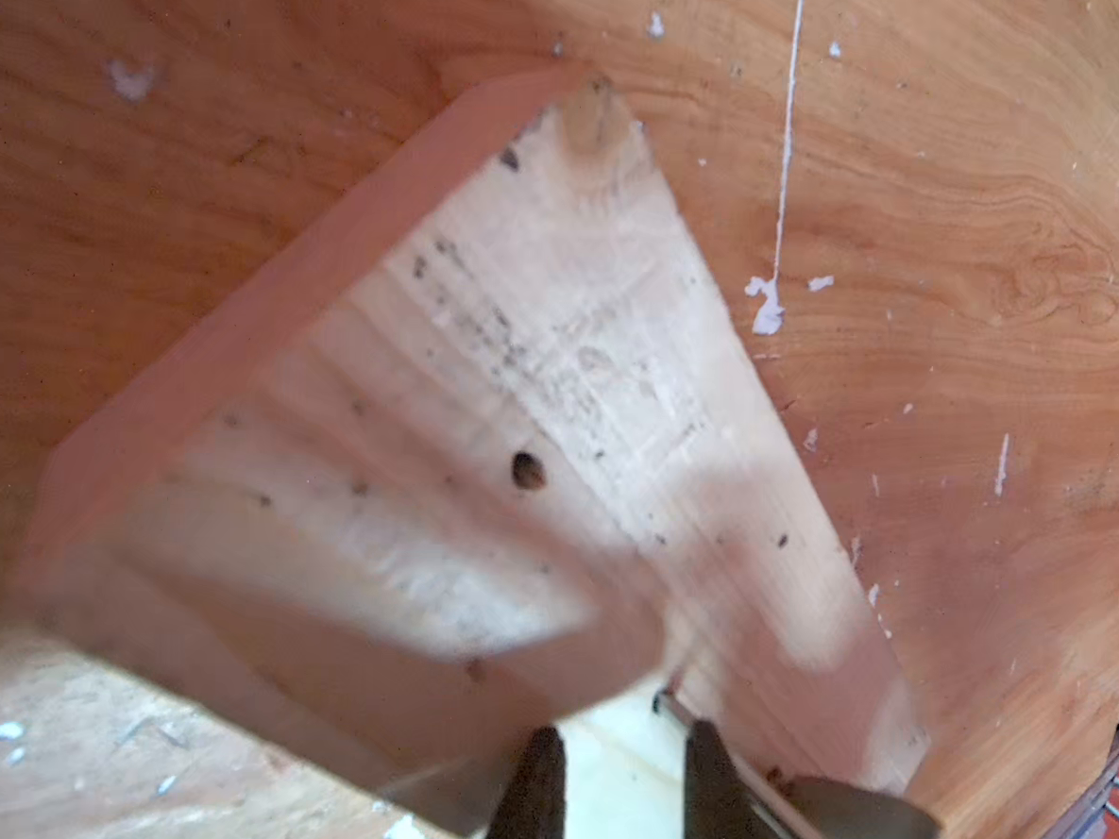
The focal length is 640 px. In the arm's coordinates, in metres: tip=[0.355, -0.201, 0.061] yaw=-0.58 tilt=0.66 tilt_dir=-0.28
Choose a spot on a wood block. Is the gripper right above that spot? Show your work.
Wood block: pixel (441, 507)
Going straight down, the gripper lands at: (596, 730)
Offset right in the picture ≈ -0.022 m
Offset up in the picture ≈ 0.042 m
Picture right, in the arm's axes = (cos(yaw), sin(yaw)) = (cos(-0.58), sin(-0.58)) = (0.836, -0.548)
Picture up, in the arm's axes = (-sin(yaw), cos(yaw)) = (0.548, 0.836)
Move = offset right × picture right + offset up × picture up = -0.022 × (0.836, -0.548) + 0.042 × (0.548, 0.836) = (0.005, 0.047) m
Goal = tip + move = (0.355, -0.201) + (0.005, 0.047) = (0.360, -0.154) m
Length of the move = √(0.005² + 0.047²) = 0.047 m
Lined up (within 0.02 m)? 0.047 ≥ 0.02, so no
